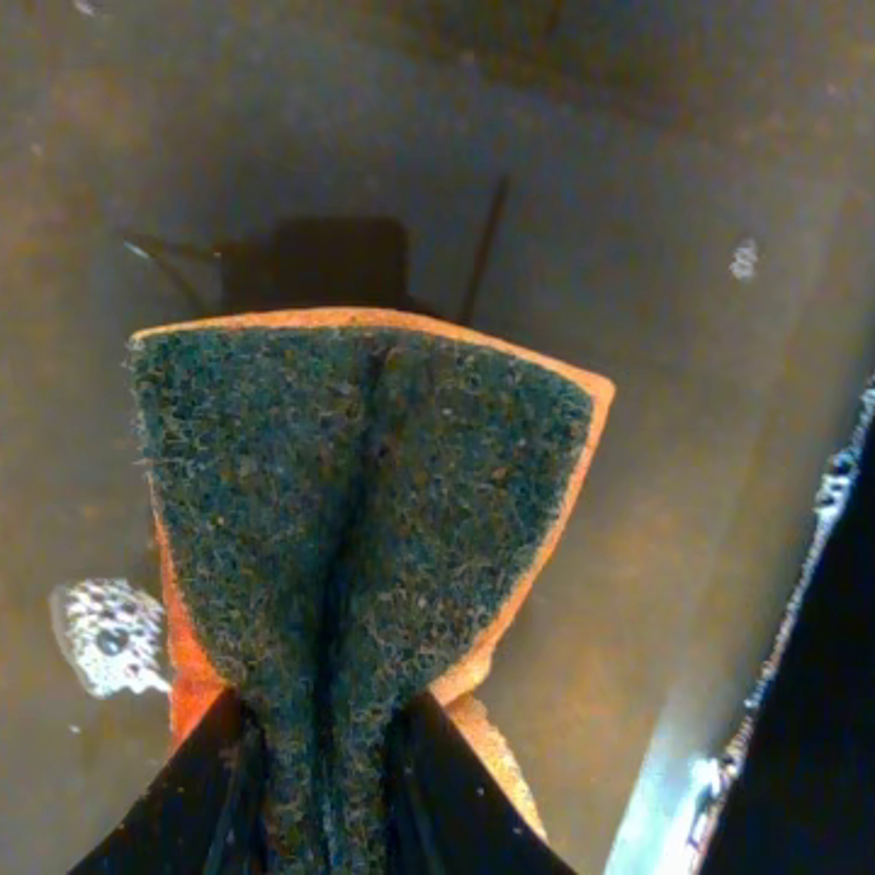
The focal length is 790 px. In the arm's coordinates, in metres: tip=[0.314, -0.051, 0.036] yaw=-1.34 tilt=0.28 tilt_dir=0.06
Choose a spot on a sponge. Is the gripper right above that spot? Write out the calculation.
Sponge: at (370, 438)
Going straight down, the gripper lands at: (308, 593)
Error right in the picture ~ 0.007 m
Error up in the picture ~ 0.032 m
Picture right, in the arm's axes = (cos(yaw), sin(yaw)) = (cos(-1.34), sin(-1.34)) = (0.229, -0.973)
Picture up, in the arm's axes = (-sin(yaw), cos(yaw)) = (0.973, 0.229)
Move = error right * picture right + error up * picture up = 0.007 * (0.229, -0.973) + 0.032 * (0.973, 0.229) = (0.033, 0.001) m
Target = tip + move = (0.314, -0.051) + (0.033, 0.001) = (0.347, -0.050) m
Distance to move = sqrt(0.033**2 + 0.001**2) = 0.033 m
Lined up (within 0.02 m)? 0.033 >= 0.02, so no
